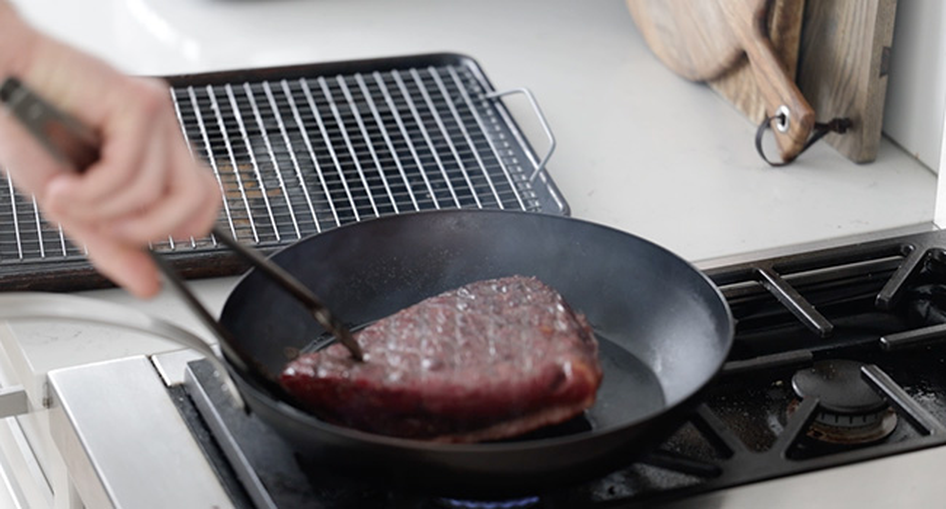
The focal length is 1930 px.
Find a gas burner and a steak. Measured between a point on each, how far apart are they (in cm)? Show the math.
Gas burner: at (843, 405), depth ≈ 117.7 cm
Steak: at (457, 367), depth ≈ 105.6 cm
Offset across the image ≈ 23.7 cm
Depth offset = 117.7 - 105.6 = 12.1 cm
Distance = sqrt(offset across the image^2 + depth offset^2) = sqrt(23.7^2 + 12.1^2) = 26.6 cm
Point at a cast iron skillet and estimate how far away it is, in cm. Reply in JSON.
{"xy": [464, 250], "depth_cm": 124.7}
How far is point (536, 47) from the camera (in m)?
1.835
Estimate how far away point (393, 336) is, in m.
1.100
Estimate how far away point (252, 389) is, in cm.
104.2
